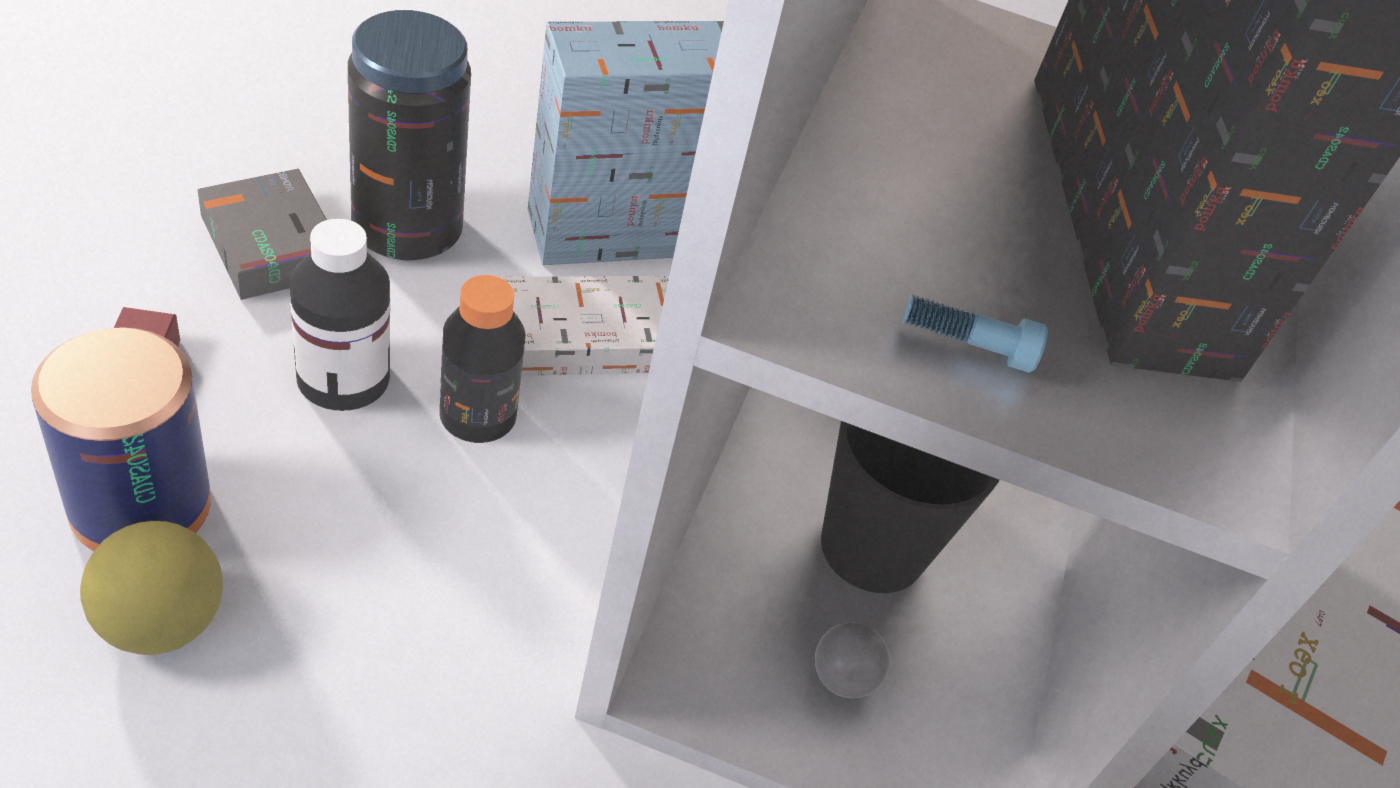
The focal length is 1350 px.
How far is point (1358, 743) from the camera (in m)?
0.714
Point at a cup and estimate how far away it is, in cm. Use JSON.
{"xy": [888, 523], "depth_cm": 71.4}
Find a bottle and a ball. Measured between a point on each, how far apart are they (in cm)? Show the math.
Bottle: pixel (482, 362), depth ~ 76.5 cm
Ball: pixel (852, 660), depth ~ 70.0 cm
Gap across the image ~ 25.6 cm
Depth gap = 76.5 - 70.0 = 6.5 cm
Straight-line distance = sqrt(gap across the image**2 + depth gap**2) = sqrt(25.6**2 + 6.5**2) = 26.4 cm
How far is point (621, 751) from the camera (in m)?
0.701
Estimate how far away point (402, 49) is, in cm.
81.1
